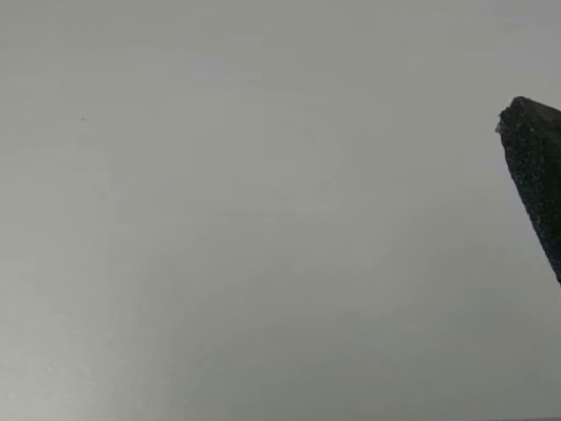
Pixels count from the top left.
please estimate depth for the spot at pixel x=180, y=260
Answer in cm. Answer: 25.8 cm.
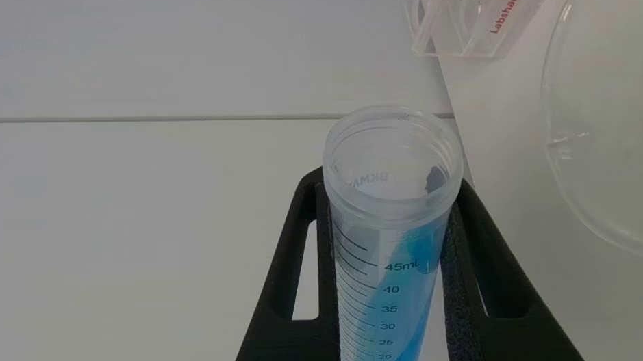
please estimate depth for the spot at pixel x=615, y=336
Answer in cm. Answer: 25.0 cm.
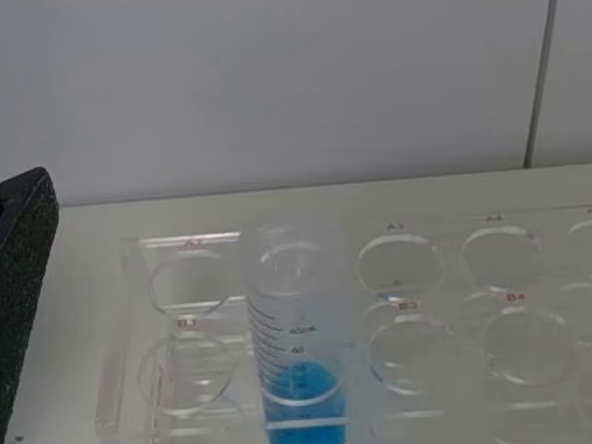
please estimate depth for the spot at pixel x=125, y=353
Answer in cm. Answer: 32.9 cm.
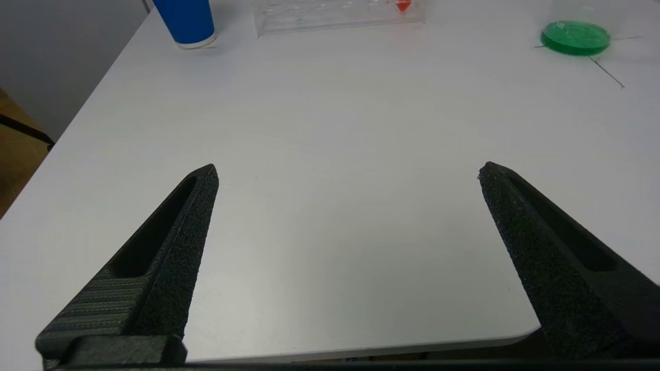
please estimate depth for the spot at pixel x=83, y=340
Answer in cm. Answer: 6.0 cm.
